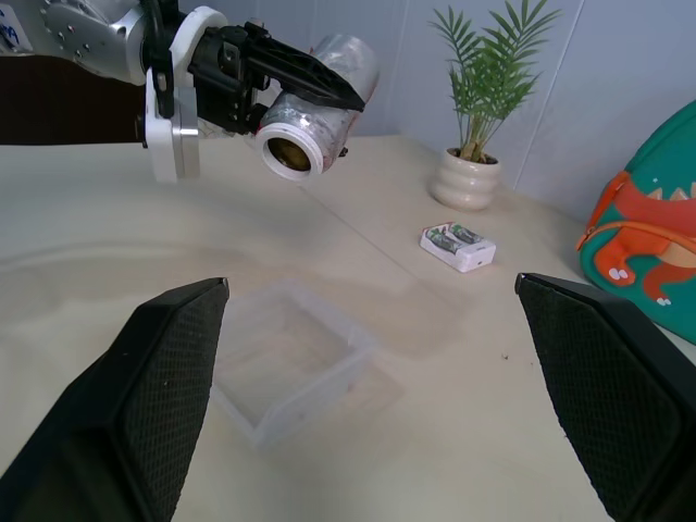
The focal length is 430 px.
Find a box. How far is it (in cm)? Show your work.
Position in the image: (452, 244)
Opposite edges: (425, 229), (489, 263)
Apparent size = √((489 - 425)² + (263 - 229)²) = 72 px
True size ≈ 8.8 cm
Depth = focal length × true size / apparent size = 430 × 8.8 / 72 = 52.6 cm
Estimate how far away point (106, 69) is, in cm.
27.6
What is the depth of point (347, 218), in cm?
57.4
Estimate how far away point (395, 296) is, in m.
0.439
